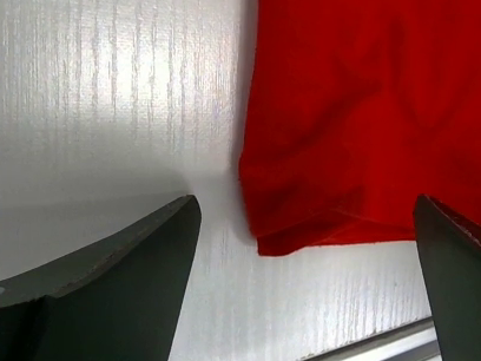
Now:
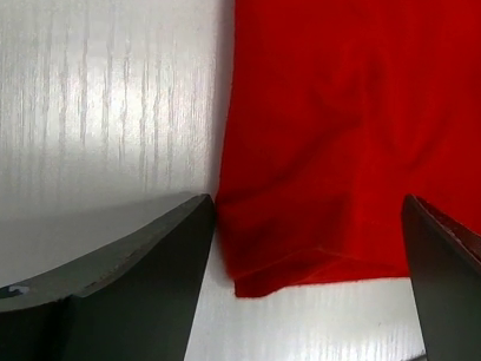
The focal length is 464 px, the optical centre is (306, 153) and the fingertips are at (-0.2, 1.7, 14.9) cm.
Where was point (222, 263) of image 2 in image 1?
[245, 222]
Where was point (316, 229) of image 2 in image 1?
[336, 190]
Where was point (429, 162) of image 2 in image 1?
[449, 128]
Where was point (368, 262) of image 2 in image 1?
[386, 224]
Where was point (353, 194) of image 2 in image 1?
[372, 158]
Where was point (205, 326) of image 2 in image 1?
[230, 280]
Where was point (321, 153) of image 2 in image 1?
[341, 119]
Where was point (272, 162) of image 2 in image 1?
[294, 126]
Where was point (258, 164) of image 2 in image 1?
[281, 128]
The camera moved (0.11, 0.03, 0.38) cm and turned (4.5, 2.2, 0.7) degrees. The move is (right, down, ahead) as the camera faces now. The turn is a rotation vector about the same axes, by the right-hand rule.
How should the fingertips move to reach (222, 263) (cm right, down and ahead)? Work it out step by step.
Match in image 1: (245, 222)
Lens distortion: small
Corrected for the turn = (245, 222) rotated by (-4.5, -2.2, -0.7) degrees = (227, 261)
Shift in x = 227 − 222 = 5 px, too small to triangulate
Depth by eye ≈ 15.3 cm
Right of the camera = (x − centre x) × depth / focal length = (222 − 306) × 15.3 / 464 = -2.8 cm
Down from the camera = (y − centre y) × depth / focal length = (263 − 153) × 15.3 / 464 = 3.6 cm
From the fingertips = (right, down, depth) − fingertips = (-2.8, 3.6, 15.3) − (-0.2, 1.7, 14.9) = (-2.6, 1.9, 0.4) cm
If I closed now, would that point be between the fingertips? maybe
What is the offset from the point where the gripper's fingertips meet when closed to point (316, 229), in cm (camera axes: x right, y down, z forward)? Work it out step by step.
Match in image 1: (336, 190)
Lens distortion: small
Corrected for the turn = (336, 190) rotated by (-4.5, -2.2, -0.7) degrees = (319, 227)
Shift in x = 319 − 316 = 3 px, too small to triangulate
Depth by eye ≈ 16.0 cm
Right of the camera = (x − centre x) × depth / focal length = (316 − 306) × 16.0 / 464 = 0.3 cm
Down from the camera = (y − centre y) × depth / focal length = (229 − 153) × 16.0 / 464 = 2.6 cm
From the fingertips = (right, down, depth) − fingertips = (0.3, 2.6, 16.0) − (-0.2, 1.7, 14.9) = (0.5, 0.9, 1.1) cm
If I closed now, would that point be between the fingertips? maybe
